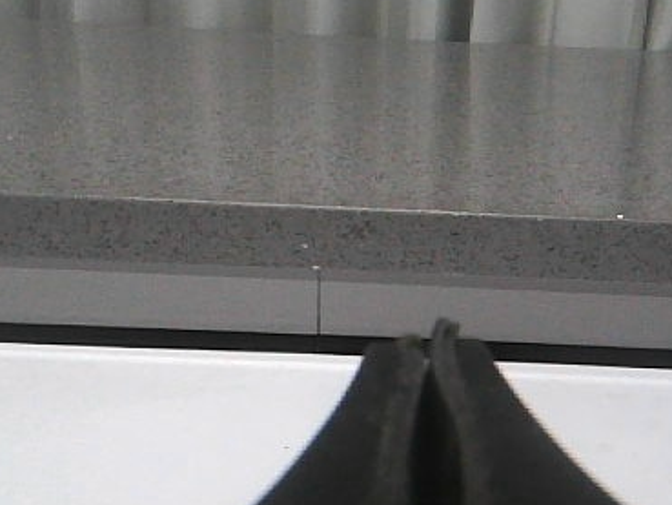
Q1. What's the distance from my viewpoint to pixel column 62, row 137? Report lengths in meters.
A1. That's 0.646 m.

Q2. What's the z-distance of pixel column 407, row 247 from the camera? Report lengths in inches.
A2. Maybe 20.4 in.

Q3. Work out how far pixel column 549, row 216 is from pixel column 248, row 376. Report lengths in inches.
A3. About 7.8 in apart.

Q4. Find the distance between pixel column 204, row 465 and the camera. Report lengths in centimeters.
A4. The camera is 45.5 cm from pixel column 204, row 465.

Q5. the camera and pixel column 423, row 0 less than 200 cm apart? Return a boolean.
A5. True

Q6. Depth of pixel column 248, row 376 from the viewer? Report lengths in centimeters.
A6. Approximately 53.4 cm.

